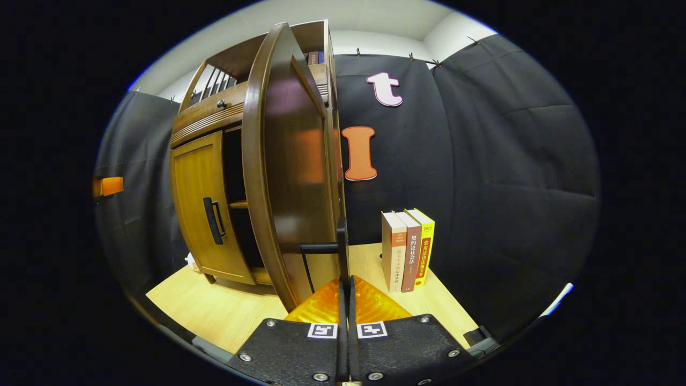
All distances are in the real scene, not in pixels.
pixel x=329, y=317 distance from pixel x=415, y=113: 30.7 inches.
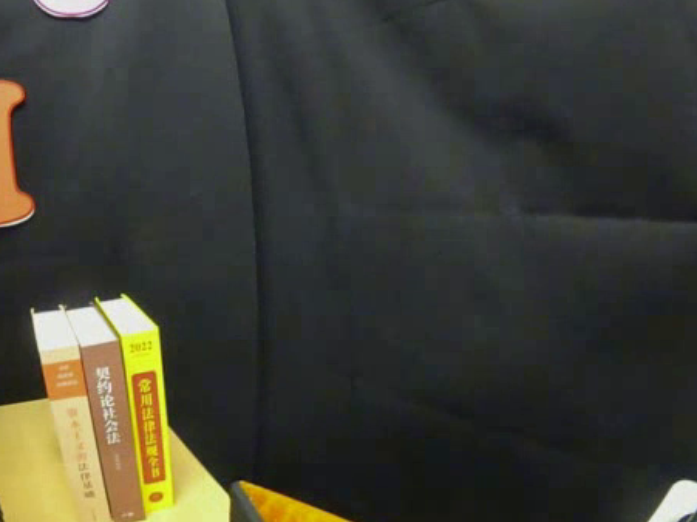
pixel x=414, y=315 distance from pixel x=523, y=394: 7.3 inches.
